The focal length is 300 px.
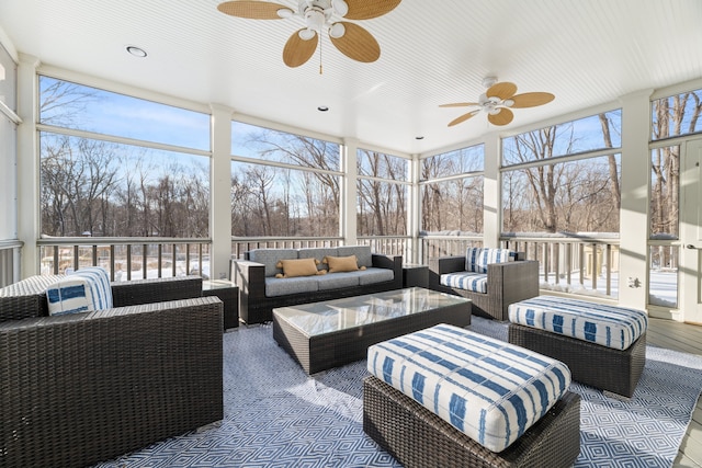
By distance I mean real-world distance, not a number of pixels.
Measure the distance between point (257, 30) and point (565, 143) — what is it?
456 centimetres

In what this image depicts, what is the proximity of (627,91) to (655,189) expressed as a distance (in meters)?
1.27

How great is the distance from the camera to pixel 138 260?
157 inches

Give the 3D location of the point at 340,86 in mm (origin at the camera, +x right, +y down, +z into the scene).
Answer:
(-129, -1829, 3758)

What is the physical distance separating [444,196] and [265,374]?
17.4 feet

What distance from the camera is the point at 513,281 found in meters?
3.54

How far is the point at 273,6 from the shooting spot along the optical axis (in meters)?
1.99

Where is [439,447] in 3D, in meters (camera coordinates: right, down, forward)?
(0.33, 0.80, 1.14)

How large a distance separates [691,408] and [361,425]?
6.38ft

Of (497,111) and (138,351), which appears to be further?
(497,111)

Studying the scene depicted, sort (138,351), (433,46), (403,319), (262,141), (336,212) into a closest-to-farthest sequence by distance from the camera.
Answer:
(138,351), (403,319), (433,46), (262,141), (336,212)

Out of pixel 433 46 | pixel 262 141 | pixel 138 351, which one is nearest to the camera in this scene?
pixel 138 351

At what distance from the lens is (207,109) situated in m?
4.32

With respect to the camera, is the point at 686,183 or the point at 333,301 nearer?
the point at 333,301

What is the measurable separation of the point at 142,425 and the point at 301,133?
471 cm

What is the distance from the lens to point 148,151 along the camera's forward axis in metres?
4.00

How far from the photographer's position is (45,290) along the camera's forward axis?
133cm

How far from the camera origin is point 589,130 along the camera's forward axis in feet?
14.5

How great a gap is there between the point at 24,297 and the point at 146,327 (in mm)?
468

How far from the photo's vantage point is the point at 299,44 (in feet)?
7.97

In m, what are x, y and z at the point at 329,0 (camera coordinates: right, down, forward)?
(-0.15, -1.60, 2.08)

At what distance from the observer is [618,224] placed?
13.5 feet

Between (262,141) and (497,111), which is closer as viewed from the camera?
(497,111)
